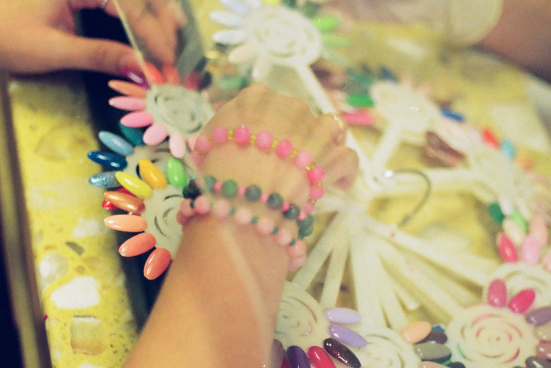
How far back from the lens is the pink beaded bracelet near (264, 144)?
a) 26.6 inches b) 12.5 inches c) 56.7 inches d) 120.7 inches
b) 12.5 inches
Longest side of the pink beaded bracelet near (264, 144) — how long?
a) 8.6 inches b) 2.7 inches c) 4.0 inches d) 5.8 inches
b) 2.7 inches
